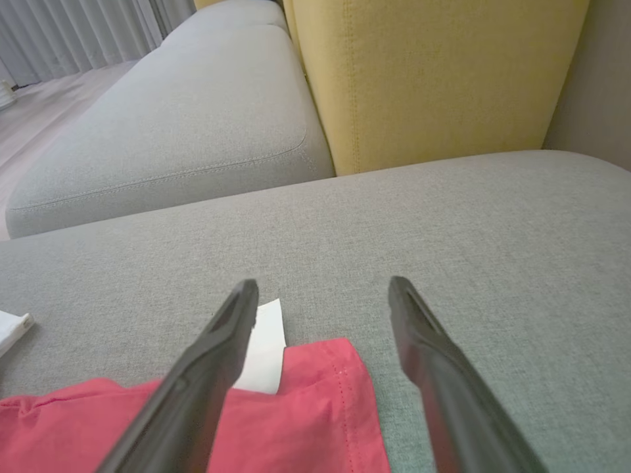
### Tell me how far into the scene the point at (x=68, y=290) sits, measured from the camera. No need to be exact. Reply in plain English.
In this image, the depth of the point at (x=68, y=290) is roughly 26 cm.

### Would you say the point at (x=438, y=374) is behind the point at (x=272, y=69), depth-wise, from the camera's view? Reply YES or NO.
NO

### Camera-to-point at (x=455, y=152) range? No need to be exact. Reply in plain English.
The point at (x=455, y=152) has a depth from the camera of 46 cm.

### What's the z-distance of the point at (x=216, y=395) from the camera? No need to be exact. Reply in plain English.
From the viewpoint of this photo, the point at (x=216, y=395) is 7 cm away.

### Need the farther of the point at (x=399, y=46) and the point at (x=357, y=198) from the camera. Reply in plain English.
In terms of distance to the camera, between the point at (x=399, y=46) and the point at (x=357, y=198) the larger belongs to the point at (x=399, y=46).

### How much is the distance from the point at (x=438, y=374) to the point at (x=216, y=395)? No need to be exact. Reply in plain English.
A string stretched from the point at (x=438, y=374) to the point at (x=216, y=395) would measure 5 cm.

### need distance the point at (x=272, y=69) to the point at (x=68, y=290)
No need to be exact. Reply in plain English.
The Euclidean distance from the point at (x=272, y=69) to the point at (x=68, y=290) measures 70 cm.

